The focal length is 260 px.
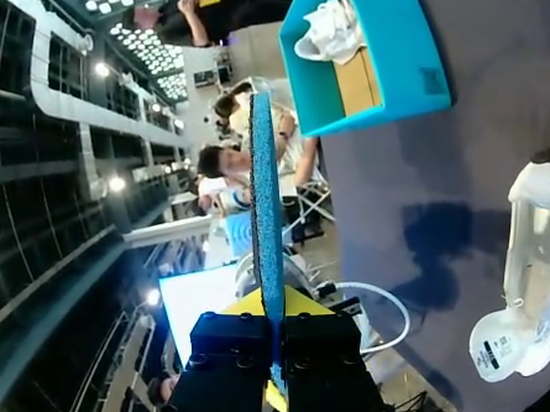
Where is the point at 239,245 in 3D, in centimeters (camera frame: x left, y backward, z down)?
(44.9, -322.7, 49.8)

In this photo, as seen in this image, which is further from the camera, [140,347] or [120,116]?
[120,116]

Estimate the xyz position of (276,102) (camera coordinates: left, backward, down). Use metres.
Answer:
(-0.009, -1.987, -0.837)

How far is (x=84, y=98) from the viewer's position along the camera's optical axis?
4772mm

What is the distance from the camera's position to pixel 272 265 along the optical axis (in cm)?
9.4

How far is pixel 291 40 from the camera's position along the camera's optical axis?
0.582 m

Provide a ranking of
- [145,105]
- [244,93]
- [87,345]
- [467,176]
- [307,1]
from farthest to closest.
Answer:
[145,105]
[87,345]
[244,93]
[307,1]
[467,176]

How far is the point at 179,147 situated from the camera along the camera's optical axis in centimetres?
745.8

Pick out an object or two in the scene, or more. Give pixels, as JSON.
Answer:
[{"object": "shoe", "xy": [532, 257]}, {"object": "insole", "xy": [262, 197]}]

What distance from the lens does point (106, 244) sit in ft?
18.177

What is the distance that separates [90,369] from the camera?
3.487 m

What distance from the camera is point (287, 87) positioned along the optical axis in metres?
2.083

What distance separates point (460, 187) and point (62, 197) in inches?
241.61

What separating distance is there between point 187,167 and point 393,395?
7408 millimetres

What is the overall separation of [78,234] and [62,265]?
91.3 cm

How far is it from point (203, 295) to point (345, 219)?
55.95 inches

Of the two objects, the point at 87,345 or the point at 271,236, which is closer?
the point at 271,236

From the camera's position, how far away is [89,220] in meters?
5.026
